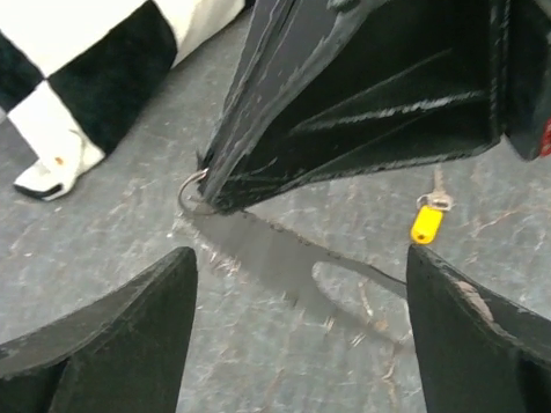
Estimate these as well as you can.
Input: Relative to my fingertips, how far to the side is the yellow-headed key located at x=428, y=219? Report lengths in cm.
Output: Right: 12.4 centimeters.
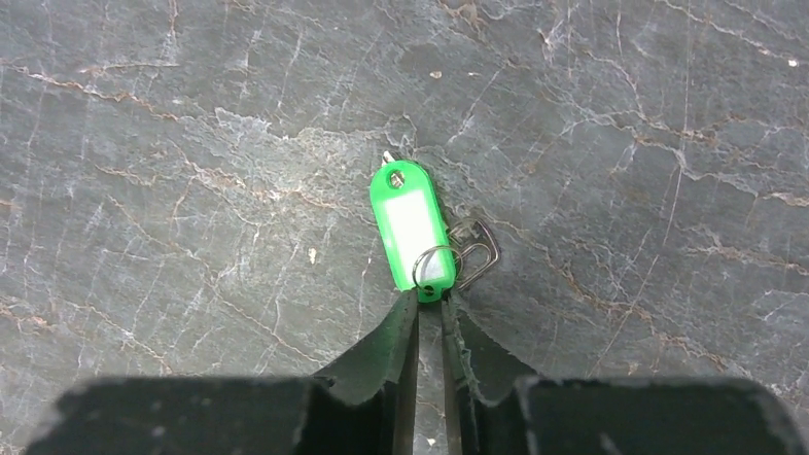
Input: Relative to my fingertips, how far to the side is the green key located at x=410, y=221? Report lengths in cm.
Output: Left: 0.6 centimeters.
